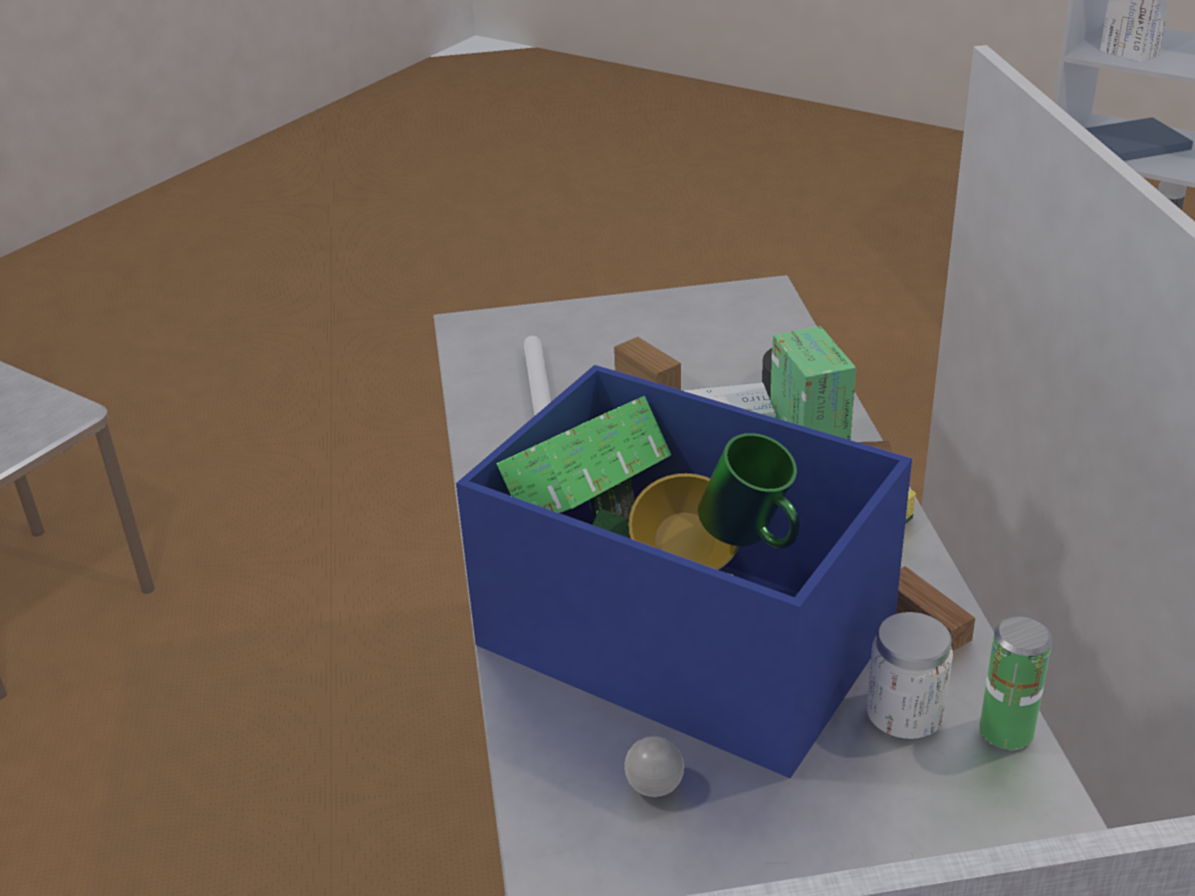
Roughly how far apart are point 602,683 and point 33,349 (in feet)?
9.837

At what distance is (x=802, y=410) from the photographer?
168.7cm

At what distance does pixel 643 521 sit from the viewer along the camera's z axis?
4.834 ft

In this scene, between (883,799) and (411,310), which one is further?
(411,310)

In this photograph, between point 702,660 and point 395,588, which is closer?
point 702,660

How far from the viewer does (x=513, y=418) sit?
1906mm

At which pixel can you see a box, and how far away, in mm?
[587,458], 1443 mm

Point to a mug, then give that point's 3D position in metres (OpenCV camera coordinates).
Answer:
(744, 503), at (0.143, 0.054, 1.368)

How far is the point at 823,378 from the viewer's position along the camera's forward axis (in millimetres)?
1662

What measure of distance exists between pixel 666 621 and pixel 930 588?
0.352 metres

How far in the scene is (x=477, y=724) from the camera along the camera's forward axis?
2.683 m

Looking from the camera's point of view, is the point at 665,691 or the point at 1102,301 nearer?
the point at 665,691

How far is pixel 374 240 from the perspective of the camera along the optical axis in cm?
442.2

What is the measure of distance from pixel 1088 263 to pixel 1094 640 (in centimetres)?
51.0

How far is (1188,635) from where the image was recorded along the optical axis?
1.649 meters

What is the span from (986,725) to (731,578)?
0.320 m

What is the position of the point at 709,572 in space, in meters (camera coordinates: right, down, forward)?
(0.102, 0.114, 1.282)

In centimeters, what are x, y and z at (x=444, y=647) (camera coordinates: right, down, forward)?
(-31.1, 40.7, 286.3)

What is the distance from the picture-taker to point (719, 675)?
134.3 cm
